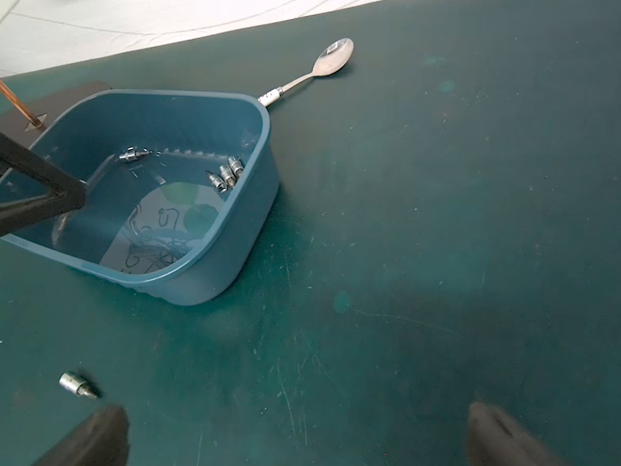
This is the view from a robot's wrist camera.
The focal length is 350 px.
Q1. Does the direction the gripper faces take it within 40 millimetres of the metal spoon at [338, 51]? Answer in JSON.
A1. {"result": false}

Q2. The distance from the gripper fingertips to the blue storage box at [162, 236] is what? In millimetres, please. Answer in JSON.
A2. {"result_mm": 256}

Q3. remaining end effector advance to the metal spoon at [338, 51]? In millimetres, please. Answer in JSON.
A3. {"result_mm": 373}

